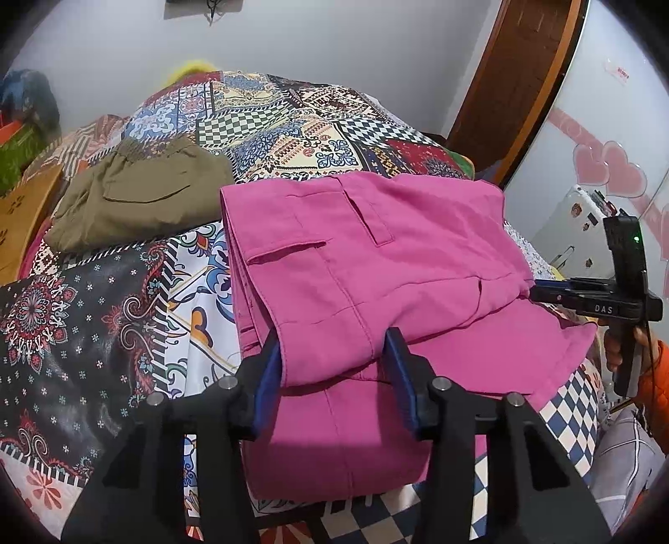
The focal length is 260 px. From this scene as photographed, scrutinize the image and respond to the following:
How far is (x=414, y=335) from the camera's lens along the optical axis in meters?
0.135

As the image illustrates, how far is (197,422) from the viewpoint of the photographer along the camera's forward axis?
56 millimetres

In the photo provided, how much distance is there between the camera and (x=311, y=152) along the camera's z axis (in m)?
0.298

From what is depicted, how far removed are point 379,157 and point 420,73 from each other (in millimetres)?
1885

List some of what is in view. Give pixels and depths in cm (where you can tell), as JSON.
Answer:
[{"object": "pink pants", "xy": [376, 268], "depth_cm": 14.6}, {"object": "patterned bedspread", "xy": [84, 318]}]

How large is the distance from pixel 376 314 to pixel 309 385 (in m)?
0.047

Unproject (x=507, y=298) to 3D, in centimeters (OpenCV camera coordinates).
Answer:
(14.2, 2.4, 17.8)

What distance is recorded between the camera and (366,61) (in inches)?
50.77

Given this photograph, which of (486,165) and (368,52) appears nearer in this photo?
(368,52)

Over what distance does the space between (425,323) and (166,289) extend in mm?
205

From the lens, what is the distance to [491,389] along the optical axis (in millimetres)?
118

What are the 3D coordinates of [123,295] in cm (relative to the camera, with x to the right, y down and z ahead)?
(-17.0, 2.1, 15.3)

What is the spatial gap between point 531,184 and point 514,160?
0.503 feet

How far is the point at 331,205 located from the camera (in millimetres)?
176

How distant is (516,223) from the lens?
1.166 metres

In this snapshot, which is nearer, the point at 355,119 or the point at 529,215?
the point at 355,119

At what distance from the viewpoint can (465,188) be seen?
26.1 centimetres

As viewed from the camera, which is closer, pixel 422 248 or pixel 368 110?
pixel 422 248
